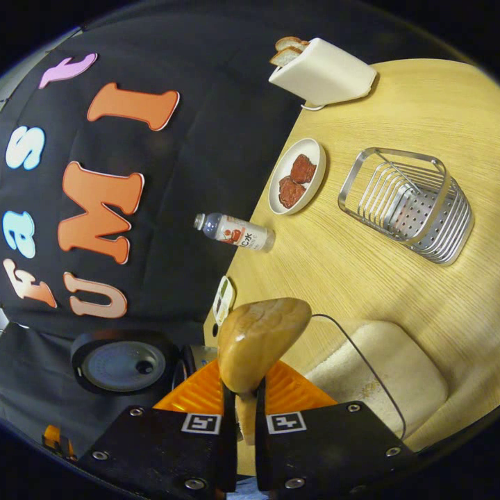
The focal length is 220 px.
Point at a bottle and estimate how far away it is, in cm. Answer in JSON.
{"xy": [235, 232], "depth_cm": 46.8}
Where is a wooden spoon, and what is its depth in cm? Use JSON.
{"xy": [256, 341], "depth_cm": 8.3}
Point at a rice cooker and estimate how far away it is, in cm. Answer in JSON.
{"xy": [129, 364], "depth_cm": 37.9}
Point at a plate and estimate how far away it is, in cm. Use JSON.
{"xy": [296, 178], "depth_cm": 44.7}
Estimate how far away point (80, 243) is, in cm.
66.6
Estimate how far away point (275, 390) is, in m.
0.091
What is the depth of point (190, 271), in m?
0.826
